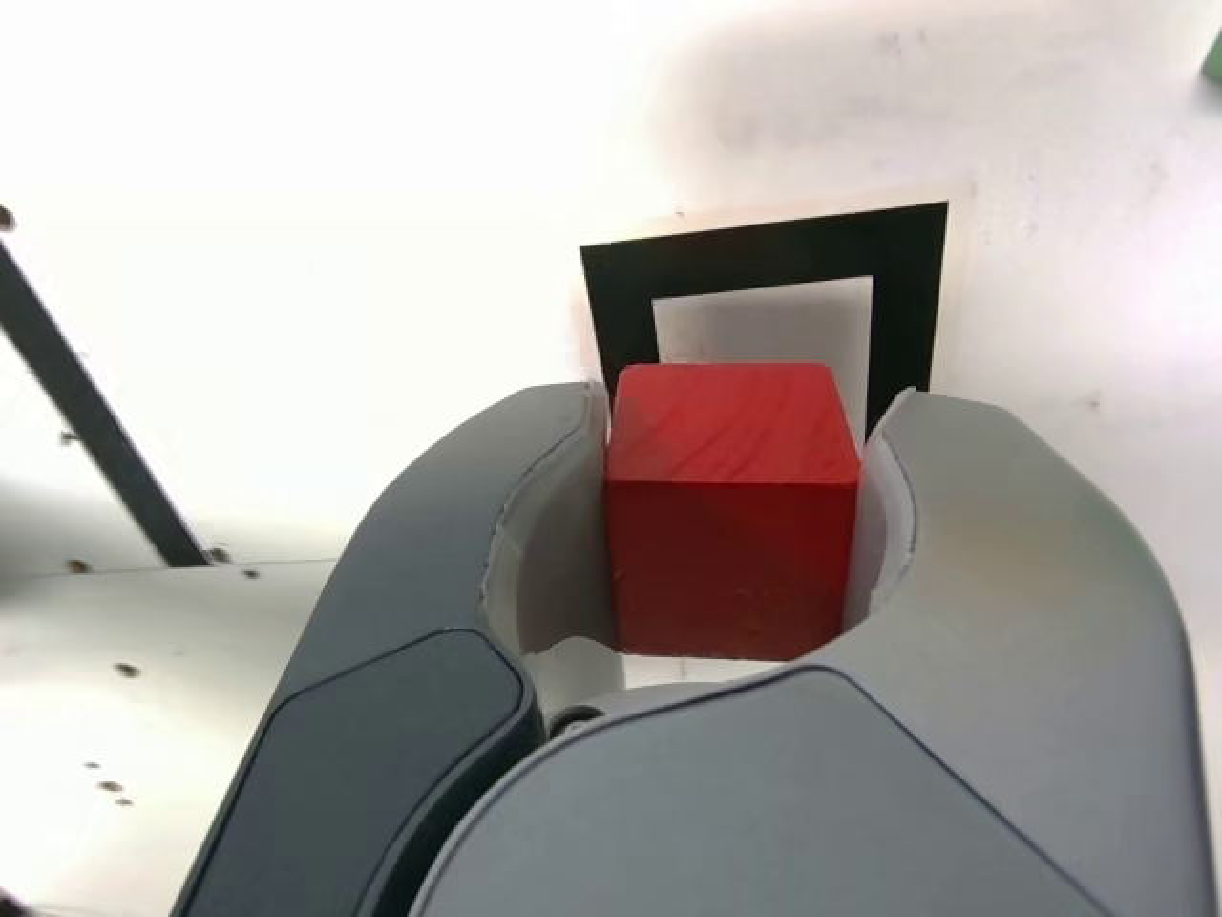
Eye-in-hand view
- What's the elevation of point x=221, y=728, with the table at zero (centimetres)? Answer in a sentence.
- Relative to the table, the height of point x=221, y=728 is 0.0 cm.
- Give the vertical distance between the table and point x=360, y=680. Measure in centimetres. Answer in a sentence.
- Measured up from the table, point x=360, y=680 is at 15.7 cm.
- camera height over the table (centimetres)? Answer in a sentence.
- The lens's height over the table is 20.0 cm.
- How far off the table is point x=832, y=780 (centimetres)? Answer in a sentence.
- Relative to the table, the height of point x=832, y=780 is 16.9 cm.
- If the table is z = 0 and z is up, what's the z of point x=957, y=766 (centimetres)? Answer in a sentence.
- Measured up from the table, point x=957, y=766 is at 16.7 cm.
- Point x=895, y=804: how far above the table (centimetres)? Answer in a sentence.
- Measured up from the table, point x=895, y=804 is at 17.0 cm.
